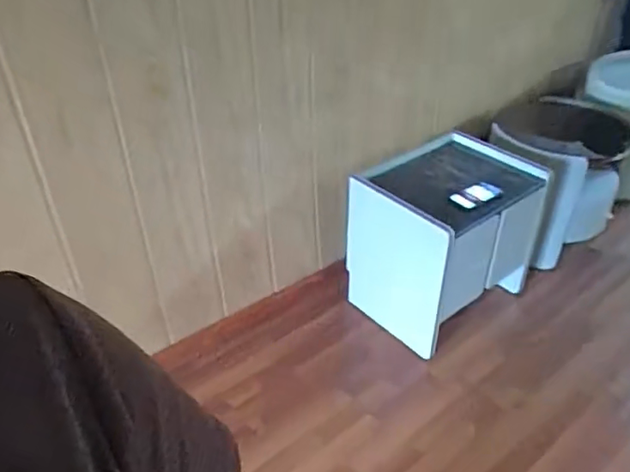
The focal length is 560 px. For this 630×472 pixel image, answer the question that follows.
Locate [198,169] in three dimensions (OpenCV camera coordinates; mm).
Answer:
(-303, -173, 1453)

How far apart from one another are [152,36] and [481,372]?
4.053ft

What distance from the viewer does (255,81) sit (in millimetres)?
1402

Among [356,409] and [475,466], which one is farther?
[356,409]

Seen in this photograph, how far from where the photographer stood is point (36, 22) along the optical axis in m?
1.178

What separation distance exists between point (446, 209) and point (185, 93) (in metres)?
0.773

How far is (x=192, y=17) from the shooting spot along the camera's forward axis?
48.46 inches

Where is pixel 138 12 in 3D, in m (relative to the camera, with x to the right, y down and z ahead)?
(-0.376, -0.476, 1.189)

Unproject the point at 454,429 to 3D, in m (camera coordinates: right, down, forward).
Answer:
(0.370, 0.513, 1.478)

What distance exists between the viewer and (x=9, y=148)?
1.063m

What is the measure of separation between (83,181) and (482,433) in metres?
1.176

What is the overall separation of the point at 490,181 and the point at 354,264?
1.628ft

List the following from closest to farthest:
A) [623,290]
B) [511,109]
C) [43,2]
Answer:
[43,2] < [623,290] < [511,109]

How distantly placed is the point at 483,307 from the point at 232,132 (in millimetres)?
961

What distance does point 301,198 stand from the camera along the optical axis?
166.0 centimetres

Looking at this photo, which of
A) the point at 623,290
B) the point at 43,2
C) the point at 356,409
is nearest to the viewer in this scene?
the point at 43,2

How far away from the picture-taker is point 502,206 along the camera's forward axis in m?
1.586

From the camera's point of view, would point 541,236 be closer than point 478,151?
No

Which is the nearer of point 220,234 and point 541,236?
point 220,234

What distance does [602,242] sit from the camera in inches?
83.64

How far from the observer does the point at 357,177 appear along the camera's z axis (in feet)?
5.363

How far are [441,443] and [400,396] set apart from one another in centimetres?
18.1

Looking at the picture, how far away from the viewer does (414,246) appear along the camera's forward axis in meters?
1.610
